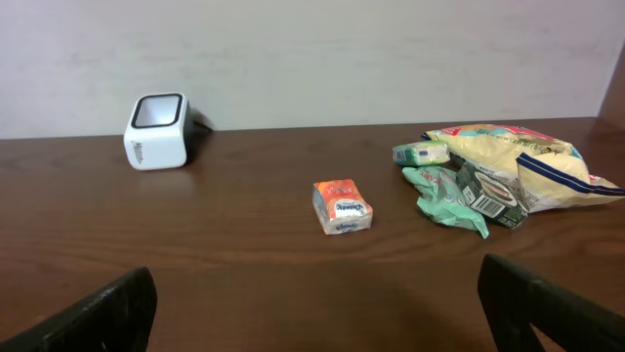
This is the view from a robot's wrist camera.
distance camera the small packet at 344,210
A) 0.35 m B) 0.65 m
Answer:
A
How far is the teal packet at 441,203 in front of your fingers, counting only the gripper's forward direction?
A) 0.61 m B) 0.39 m C) 0.25 m D) 0.97 m
Answer:
C
need to line the fingers up with the small packet at 344,210, which way, left or right?
A) right B) left
Answer:
A
Which side would I find the teal packet at 441,203 on relative to my fingers, left or right?
A) right B) left
Answer:
A
